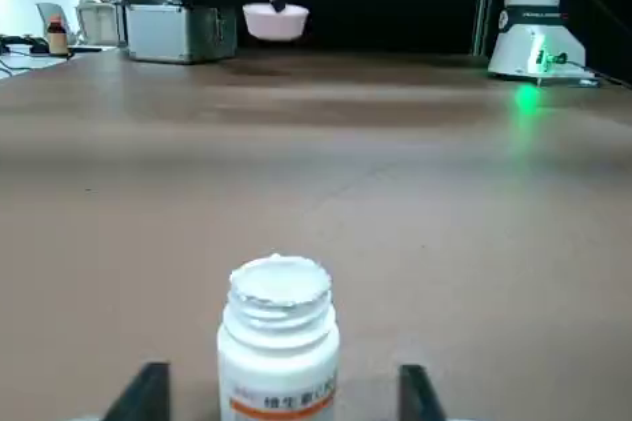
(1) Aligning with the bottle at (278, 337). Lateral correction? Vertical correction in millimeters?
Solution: Left: 0 mm; up: 23 mm
